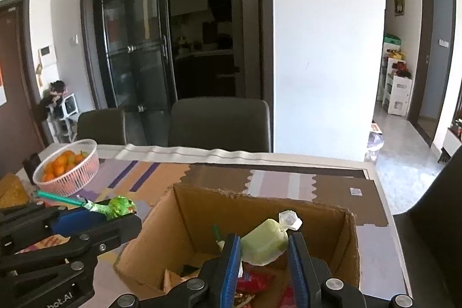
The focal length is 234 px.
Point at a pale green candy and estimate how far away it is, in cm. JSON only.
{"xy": [265, 241], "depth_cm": 12.0}
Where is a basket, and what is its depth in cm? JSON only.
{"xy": [67, 168], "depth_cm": 52.0}
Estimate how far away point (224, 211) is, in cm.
30.3
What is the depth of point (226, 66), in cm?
309.8
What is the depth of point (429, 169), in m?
1.946
